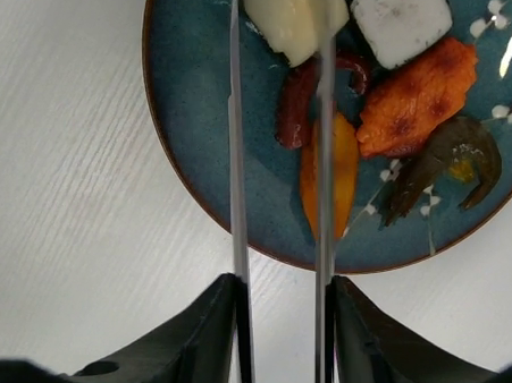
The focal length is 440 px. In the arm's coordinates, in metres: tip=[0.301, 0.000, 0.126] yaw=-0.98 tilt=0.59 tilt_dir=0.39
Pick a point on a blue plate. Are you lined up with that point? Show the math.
Blue plate: pixel (511, 1)
Spot straight below the gripper: (265, 219)
Offset right in the picture ≈ 0.126 m
Offset up in the picture ≈ 0.112 m
Picture right, in the arm's axes = (cos(yaw), sin(yaw)) = (cos(-0.98), sin(-0.98)) = (0.557, -0.830)
Picture up, in the arm's axes = (-sin(yaw), cos(yaw)) = (0.830, 0.557)
Move = offset right * picture right + offset up * picture up = 0.126 * (0.557, -0.830) + 0.112 * (0.830, 0.557) = (0.163, -0.042) m
Goal = tip + move = (0.301, 0.000) + (0.163, -0.042) = (0.464, -0.042) m
Length of the move = sqrt(0.163^2 + (-0.042)^2) = 0.168 m
Lined up (within 0.02 m)? 0.168 >= 0.02, so no
